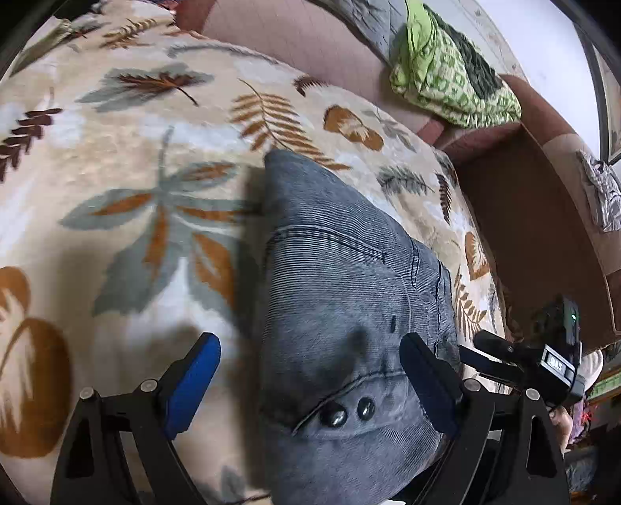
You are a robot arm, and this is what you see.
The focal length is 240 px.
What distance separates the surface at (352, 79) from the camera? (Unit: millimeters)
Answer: About 462 mm.
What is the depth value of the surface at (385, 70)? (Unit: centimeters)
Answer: About 43.8 cm.
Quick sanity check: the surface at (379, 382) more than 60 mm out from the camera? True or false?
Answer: True.
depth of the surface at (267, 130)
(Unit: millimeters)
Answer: About 242 mm.
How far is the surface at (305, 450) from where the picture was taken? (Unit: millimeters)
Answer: About 86 mm.
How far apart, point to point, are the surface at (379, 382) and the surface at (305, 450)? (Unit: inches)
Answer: About 2.2 in.
